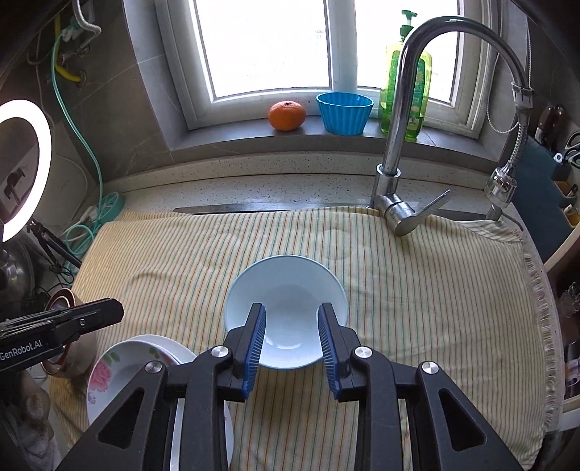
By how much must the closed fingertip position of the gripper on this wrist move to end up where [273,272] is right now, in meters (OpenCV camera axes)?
(-0.019, -0.016, 0.093)

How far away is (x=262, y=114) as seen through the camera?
1.504 ft

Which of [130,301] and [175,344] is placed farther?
[130,301]

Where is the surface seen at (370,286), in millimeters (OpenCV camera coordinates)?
(95, 42, 256)

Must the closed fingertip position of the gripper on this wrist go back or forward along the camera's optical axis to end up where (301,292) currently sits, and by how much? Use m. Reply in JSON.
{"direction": "forward", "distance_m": 0.093}

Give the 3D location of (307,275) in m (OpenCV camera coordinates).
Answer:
(0.016, 0.023, 0.219)

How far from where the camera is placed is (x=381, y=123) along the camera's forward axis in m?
0.38

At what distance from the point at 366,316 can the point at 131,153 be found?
0.62 meters

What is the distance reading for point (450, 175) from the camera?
0.39 m

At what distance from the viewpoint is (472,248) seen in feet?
0.88

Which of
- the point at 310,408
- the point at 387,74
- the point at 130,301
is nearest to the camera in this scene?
the point at 310,408

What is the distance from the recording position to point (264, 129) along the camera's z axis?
16.72 inches

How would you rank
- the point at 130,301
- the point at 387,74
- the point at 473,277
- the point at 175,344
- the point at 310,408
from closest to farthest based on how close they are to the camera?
the point at 310,408, the point at 175,344, the point at 473,277, the point at 130,301, the point at 387,74

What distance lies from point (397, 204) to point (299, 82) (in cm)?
38.1

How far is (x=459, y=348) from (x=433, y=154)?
1.254 feet

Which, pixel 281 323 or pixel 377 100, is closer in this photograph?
pixel 281 323

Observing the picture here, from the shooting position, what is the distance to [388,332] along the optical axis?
8.76 inches

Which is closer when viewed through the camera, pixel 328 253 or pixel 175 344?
pixel 175 344

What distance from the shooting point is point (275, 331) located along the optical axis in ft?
0.72

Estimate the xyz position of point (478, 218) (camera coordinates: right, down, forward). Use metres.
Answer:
(0.387, -0.069, 0.339)

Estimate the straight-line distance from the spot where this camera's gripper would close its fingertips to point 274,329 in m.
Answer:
0.10

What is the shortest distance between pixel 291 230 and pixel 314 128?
0.804ft

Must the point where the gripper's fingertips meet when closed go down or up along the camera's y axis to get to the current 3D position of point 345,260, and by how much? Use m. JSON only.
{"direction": "up", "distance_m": 0.025}

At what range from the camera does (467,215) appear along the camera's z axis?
34.7cm

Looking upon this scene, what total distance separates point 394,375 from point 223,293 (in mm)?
234

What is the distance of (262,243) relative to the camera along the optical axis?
31.0 centimetres

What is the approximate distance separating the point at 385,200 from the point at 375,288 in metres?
0.13
